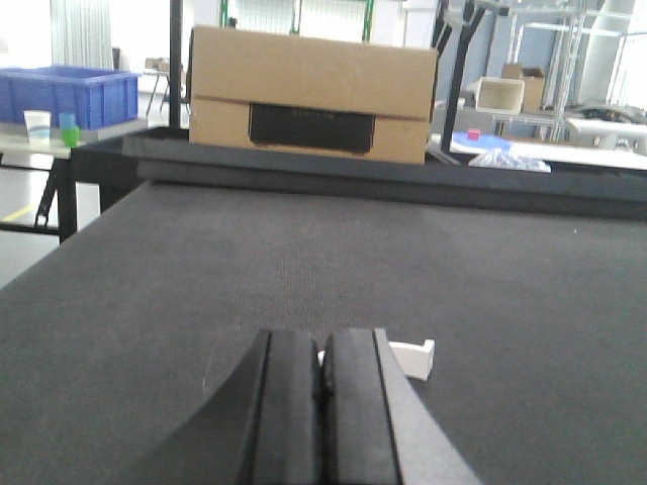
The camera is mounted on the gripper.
the blue plastic bin z distance from camera (cm) = 144.6
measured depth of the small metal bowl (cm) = small metal bowl not visible
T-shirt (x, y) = not in view
the point at [392, 66] z-depth (cm) = 94.5
the white cup z-depth (cm) = 140.1
